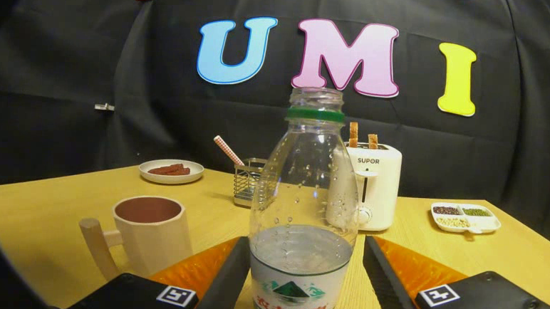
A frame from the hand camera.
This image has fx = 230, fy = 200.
| distance from the bottle at pixel (304, 222) to the white divided dish at pixel (466, 218) | 18.4 inches. |
| the cream mug at pixel (151, 231) depth from viewpoint | 7.3 inches. |
| the spot at pixel (154, 92) camera range | 36.8 inches. |
